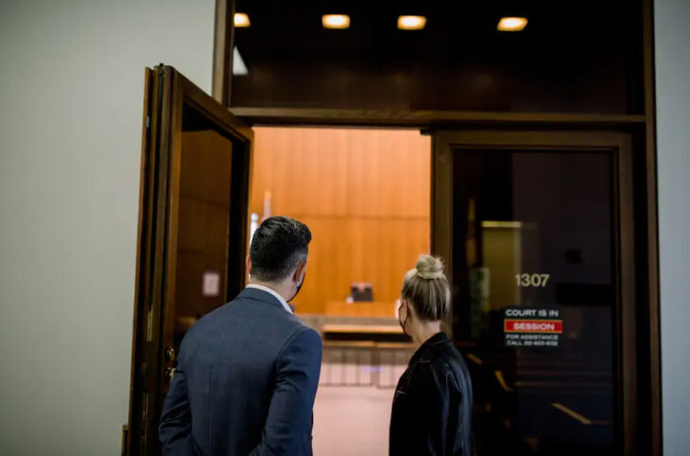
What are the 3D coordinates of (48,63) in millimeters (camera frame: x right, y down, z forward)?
(-1518, -840, 2668)

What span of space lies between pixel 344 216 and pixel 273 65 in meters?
5.44

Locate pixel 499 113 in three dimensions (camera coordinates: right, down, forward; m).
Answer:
(0.79, -0.59, 2.65)

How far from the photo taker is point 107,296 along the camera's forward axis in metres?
2.54

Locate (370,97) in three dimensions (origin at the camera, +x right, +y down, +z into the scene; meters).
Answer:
(0.14, -0.69, 2.77)

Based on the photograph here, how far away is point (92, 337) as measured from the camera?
2541 mm

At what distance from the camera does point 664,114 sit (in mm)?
2631

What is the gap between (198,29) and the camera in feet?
8.72

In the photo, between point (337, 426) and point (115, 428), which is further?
point (337, 426)

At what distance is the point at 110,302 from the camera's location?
254 centimetres

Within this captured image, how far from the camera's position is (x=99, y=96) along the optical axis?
263cm

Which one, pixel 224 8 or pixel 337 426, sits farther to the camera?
pixel 337 426

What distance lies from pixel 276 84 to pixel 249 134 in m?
0.31

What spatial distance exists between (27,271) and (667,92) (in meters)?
3.33

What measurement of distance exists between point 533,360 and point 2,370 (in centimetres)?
264

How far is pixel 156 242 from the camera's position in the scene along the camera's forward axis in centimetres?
186

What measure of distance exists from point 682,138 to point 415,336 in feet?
6.11

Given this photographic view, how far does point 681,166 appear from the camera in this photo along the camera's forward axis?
2.60 metres

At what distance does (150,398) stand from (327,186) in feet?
21.4

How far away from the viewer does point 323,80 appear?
9.17 ft
